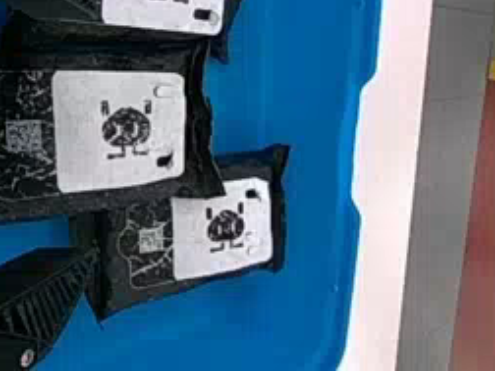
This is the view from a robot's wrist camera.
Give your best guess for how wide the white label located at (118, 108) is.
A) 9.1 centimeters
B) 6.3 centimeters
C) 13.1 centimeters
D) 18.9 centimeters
B) 6.3 centimeters
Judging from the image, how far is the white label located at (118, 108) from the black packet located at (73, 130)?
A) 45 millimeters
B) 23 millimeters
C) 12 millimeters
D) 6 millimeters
B) 23 millimeters
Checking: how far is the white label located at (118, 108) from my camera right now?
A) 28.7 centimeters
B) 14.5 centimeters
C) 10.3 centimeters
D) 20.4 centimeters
D) 20.4 centimeters
